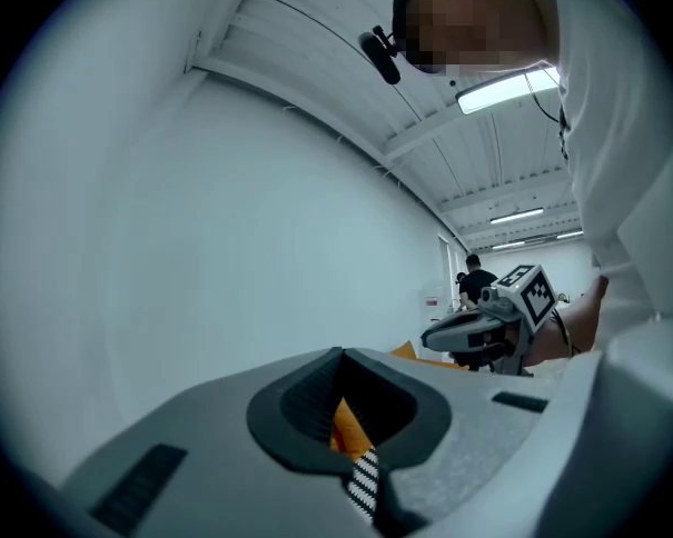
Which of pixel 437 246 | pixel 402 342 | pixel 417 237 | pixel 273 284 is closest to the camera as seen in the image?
pixel 273 284

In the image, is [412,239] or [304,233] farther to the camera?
[412,239]

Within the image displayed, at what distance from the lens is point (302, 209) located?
1074 mm

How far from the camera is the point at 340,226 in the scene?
1279 millimetres

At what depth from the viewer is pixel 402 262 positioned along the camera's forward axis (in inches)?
70.83

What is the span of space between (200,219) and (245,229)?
0.769 feet

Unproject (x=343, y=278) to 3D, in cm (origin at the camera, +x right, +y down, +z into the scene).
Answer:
(5.0, 7.1, 124.5)

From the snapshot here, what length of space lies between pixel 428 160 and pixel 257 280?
2.617m

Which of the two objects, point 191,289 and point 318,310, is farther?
point 318,310

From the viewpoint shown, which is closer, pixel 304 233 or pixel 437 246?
pixel 304 233

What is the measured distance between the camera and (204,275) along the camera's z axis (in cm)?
69.9

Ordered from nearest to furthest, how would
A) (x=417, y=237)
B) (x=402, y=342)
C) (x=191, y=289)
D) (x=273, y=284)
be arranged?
(x=191, y=289)
(x=273, y=284)
(x=402, y=342)
(x=417, y=237)

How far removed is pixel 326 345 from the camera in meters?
1.087

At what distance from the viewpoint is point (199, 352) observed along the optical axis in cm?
63.5

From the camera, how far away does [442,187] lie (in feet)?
8.102

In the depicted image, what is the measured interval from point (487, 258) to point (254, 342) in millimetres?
6004

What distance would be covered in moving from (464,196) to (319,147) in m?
2.974

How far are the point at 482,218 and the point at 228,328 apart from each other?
4.841 m

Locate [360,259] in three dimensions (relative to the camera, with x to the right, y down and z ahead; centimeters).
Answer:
(20.4, -7.9, 138.2)

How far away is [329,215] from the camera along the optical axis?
1.219m

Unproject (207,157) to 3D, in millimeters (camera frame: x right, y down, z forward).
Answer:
(-706, -606, 692)

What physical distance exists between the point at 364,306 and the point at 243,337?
3.016 ft

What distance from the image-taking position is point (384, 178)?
181.7cm
